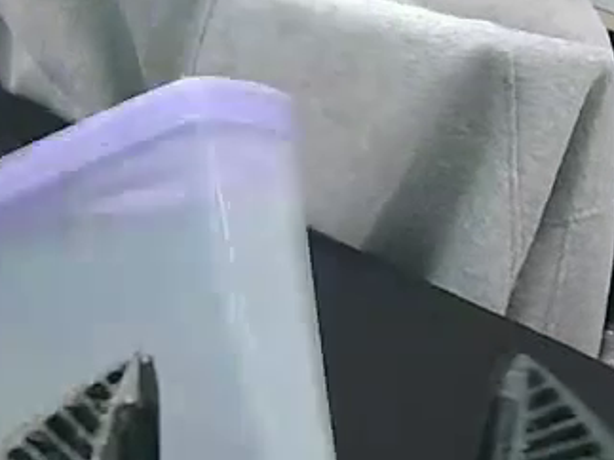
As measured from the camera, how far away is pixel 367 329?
483 mm

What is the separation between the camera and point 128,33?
579 millimetres

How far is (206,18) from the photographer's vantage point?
564 millimetres

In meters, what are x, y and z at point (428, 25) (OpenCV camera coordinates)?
(0.075, -0.126, 0.539)

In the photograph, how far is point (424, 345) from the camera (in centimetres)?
48.4

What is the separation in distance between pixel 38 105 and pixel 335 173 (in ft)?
0.722

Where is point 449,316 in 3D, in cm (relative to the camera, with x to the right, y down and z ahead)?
(8.3, 5.1, 51.3)

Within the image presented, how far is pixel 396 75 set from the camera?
1.811 ft

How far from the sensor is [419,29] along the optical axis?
54.0 centimetres

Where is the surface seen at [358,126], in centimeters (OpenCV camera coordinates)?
(3.4, -6.8, 57.2)

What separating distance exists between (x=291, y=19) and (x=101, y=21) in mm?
133

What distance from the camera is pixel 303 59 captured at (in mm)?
564

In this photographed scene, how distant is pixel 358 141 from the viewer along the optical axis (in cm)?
57.6

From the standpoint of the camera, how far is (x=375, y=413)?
1.409ft
